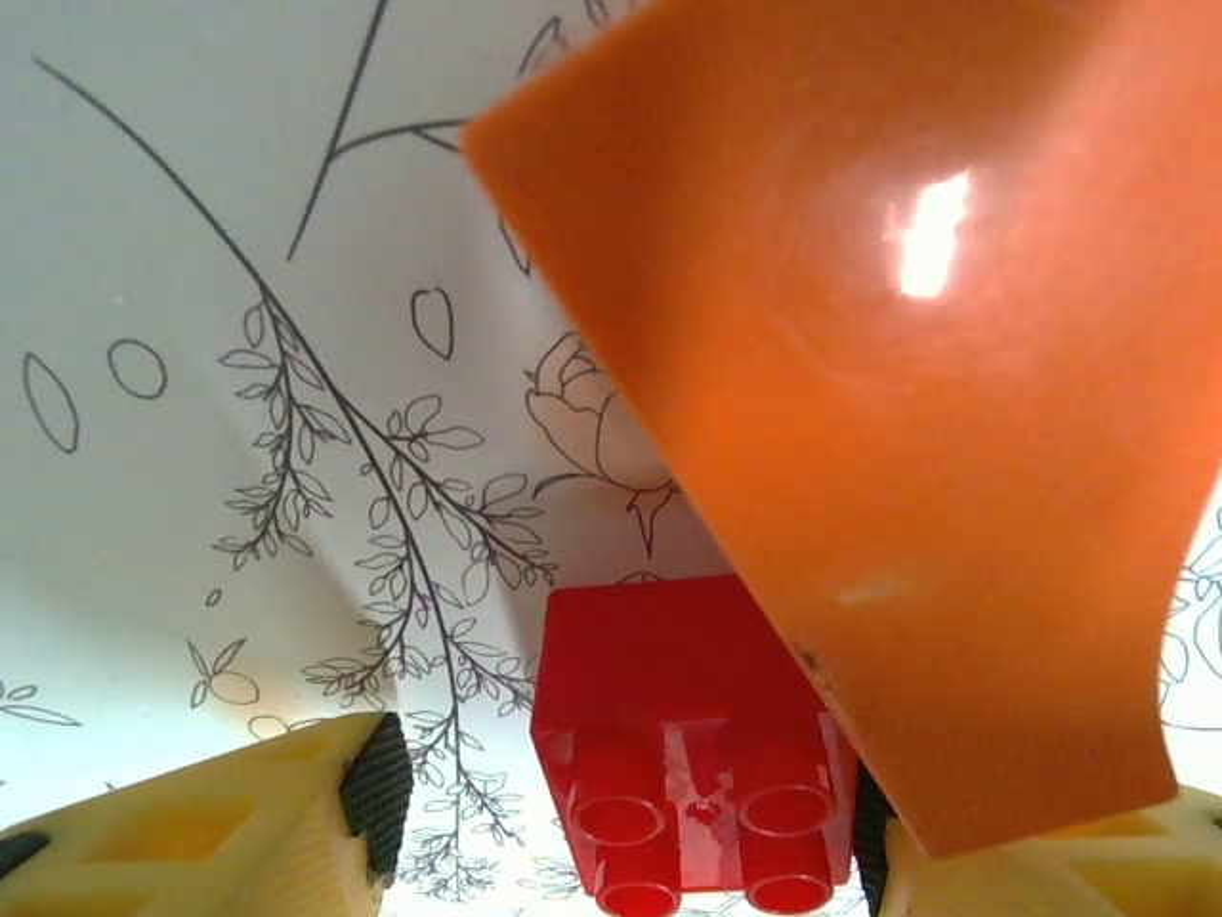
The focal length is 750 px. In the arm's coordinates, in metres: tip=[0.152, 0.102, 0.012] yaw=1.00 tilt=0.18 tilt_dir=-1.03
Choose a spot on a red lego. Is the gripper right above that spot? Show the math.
Red lego: at (692, 736)
Where the gripper would land: (626, 742)
Offset right in the image ≈ 0.007 m
Offset up in the image ≈ 0.020 m
Image right, in the arm's axes = (cos(yaw), sin(yaw)) = (cos(1.00), sin(1.00)) = (0.540, 0.841)
Image up, in the arm's axes = (-sin(yaw), cos(yaw)) = (-0.841, 0.540)
Move = offset right × image right + offset up × image up = 0.007 × (0.540, 0.841) + 0.020 × (-0.841, 0.540) = (-0.013, 0.017) m
New position = tip + move = (0.152, 0.102) + (-0.013, 0.017) = (0.139, 0.119) m
Distance to move = √((-0.013)² + 0.017²) = 0.021 m
Lined up (within 0.02 m)? 0.021 ≥ 0.02, so no
